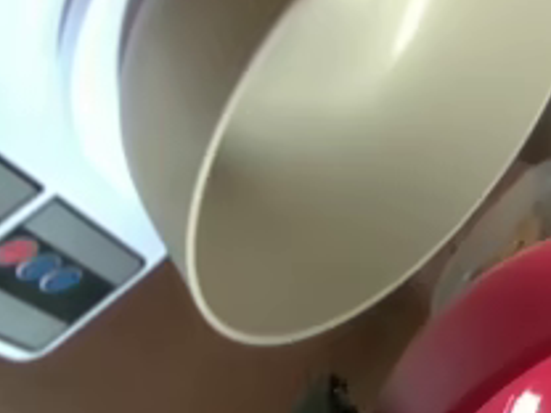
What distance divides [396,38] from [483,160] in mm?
58

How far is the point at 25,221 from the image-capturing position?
0.983 feet

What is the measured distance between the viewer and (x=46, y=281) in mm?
330

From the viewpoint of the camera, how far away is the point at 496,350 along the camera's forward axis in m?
0.078

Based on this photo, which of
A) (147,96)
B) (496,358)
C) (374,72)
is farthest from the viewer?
(374,72)

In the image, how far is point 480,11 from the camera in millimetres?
306

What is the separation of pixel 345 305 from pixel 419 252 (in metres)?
0.039

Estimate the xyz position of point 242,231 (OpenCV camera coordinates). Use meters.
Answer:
(-0.010, 0.008, 0.304)

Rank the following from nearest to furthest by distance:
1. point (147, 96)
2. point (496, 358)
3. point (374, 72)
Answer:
point (496, 358) → point (147, 96) → point (374, 72)

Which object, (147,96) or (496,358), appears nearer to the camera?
(496,358)

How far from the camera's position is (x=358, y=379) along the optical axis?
2.193ft

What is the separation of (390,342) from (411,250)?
0.356 metres

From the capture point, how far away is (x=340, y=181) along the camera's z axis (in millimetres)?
334

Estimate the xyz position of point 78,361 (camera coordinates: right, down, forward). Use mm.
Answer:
(-86, 68, 405)

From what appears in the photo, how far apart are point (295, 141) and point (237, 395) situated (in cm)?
25.1

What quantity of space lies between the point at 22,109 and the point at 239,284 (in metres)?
0.085

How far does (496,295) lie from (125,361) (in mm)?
362

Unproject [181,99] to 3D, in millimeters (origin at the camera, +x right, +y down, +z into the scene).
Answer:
(-22, -26, 209)

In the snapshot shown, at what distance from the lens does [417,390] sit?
0.267ft

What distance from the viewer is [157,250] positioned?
35.5 centimetres

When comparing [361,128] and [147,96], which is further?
[361,128]

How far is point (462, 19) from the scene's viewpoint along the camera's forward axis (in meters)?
0.314
